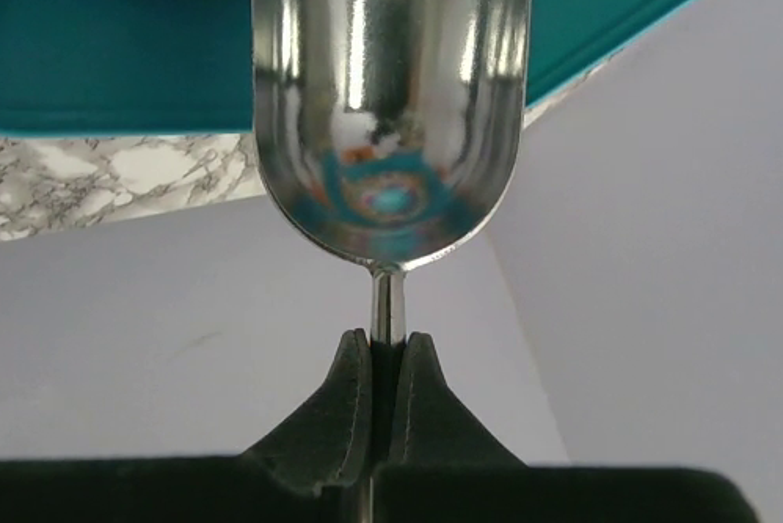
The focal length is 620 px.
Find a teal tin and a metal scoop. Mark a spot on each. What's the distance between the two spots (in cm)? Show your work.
Teal tin: pixel (71, 87), depth ≈ 13.9 cm
Metal scoop: pixel (385, 71), depth ≈ 12.0 cm
Difference across the image ≈ 7.3 cm
Depth difference = 13.9 - 12.0 = 1.9 cm
Total distance = sqrt(difference across the image^2 + depth difference^2) = sqrt(7.3^2 + 1.9^2) = 7.5 cm
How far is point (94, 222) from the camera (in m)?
0.355
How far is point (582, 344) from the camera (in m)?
0.480
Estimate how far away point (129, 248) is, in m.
0.417
